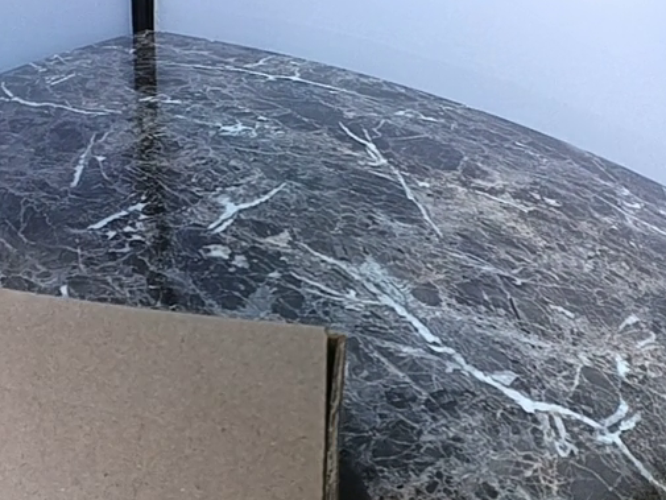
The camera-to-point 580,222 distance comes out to 312 millimeters.
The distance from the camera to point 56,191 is 258 millimeters.
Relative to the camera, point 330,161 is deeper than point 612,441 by 166 millimeters.
